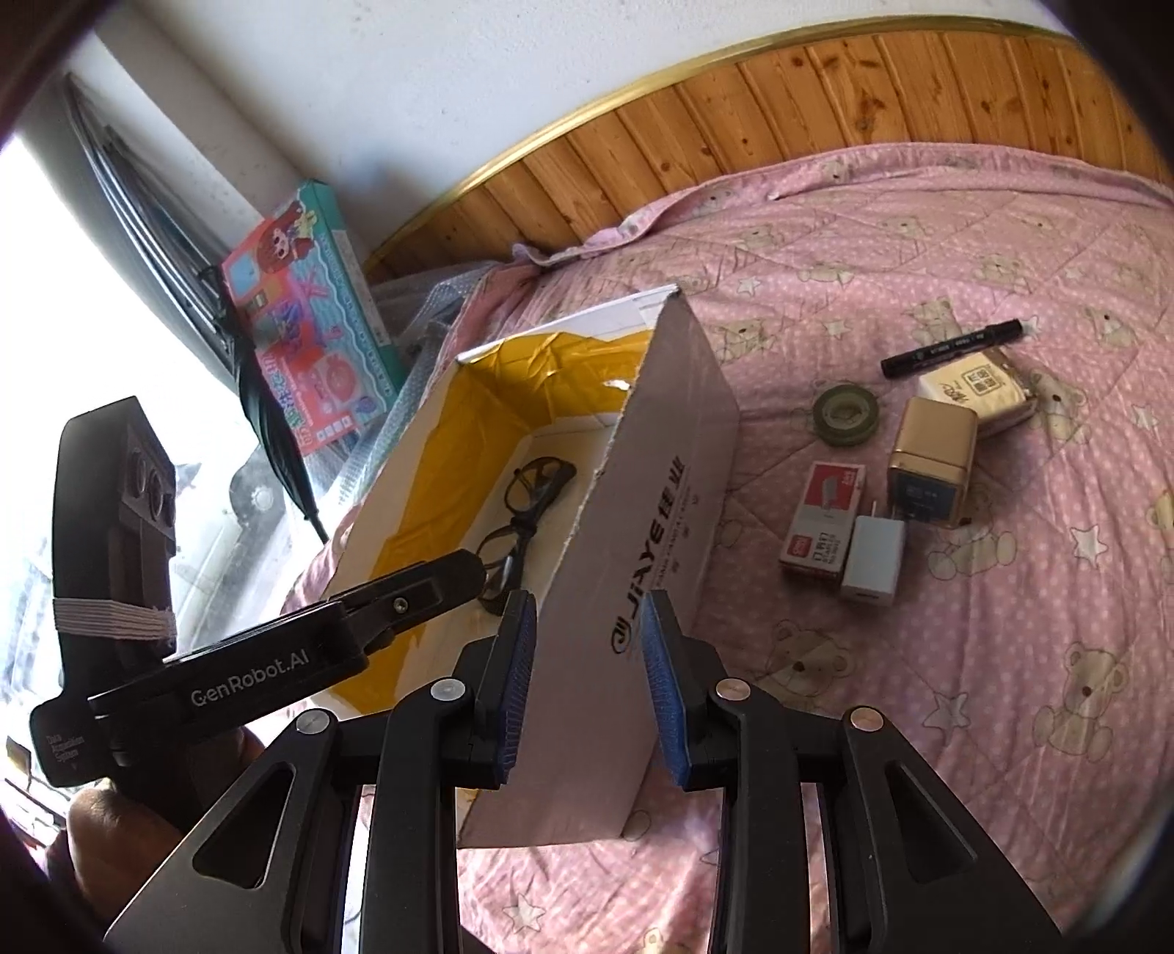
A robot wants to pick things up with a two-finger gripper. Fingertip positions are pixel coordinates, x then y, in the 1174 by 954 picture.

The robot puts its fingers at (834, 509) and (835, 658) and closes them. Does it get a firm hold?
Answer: No

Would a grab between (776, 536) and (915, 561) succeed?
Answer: Yes

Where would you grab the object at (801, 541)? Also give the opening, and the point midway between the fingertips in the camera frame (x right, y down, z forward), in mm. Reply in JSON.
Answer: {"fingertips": [[784, 520], [915, 564]], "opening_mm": 86, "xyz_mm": [150, 31, 221]}

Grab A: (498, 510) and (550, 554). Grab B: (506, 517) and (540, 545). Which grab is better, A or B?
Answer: B

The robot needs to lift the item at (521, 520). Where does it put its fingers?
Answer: [[515, 504], [553, 521]]

